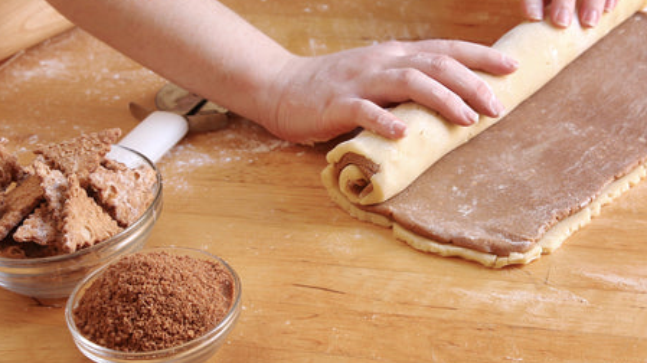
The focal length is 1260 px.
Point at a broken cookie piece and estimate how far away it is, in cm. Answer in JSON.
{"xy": [79, 153], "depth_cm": 83.0}
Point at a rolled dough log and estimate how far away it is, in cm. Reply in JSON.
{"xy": [440, 136], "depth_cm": 90.0}
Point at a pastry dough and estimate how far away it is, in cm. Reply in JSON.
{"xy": [567, 144], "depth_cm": 93.2}
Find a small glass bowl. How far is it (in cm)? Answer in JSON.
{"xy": [61, 265], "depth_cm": 78.5}
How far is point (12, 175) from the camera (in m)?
0.83
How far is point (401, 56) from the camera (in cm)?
94.0
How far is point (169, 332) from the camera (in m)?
0.74
